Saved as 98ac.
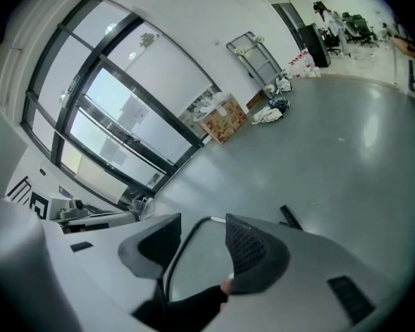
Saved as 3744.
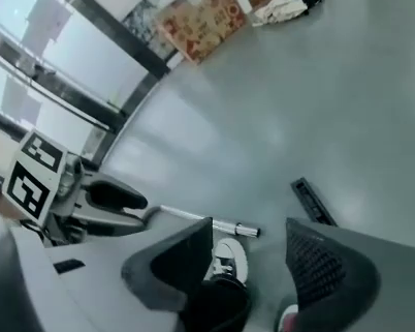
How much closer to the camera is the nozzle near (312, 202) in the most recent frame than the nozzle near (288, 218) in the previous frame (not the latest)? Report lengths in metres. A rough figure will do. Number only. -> 0.2
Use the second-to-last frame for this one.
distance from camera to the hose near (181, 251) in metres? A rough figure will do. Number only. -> 0.9
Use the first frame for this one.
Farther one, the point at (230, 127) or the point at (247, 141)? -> point at (230, 127)
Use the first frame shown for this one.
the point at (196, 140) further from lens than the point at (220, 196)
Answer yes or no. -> yes
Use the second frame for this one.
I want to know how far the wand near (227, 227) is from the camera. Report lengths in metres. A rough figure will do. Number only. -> 0.5
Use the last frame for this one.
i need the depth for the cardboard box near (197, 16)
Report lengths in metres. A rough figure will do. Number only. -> 0.9
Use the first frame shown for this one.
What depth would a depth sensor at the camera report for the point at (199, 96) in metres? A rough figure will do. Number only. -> 1.6
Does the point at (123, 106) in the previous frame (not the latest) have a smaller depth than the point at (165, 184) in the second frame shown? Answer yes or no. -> no
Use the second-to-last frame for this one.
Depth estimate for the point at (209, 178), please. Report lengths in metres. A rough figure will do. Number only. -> 1.4
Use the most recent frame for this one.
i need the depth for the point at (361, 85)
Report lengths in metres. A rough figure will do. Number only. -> 0.3
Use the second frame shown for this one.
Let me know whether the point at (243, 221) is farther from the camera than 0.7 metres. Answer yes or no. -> no
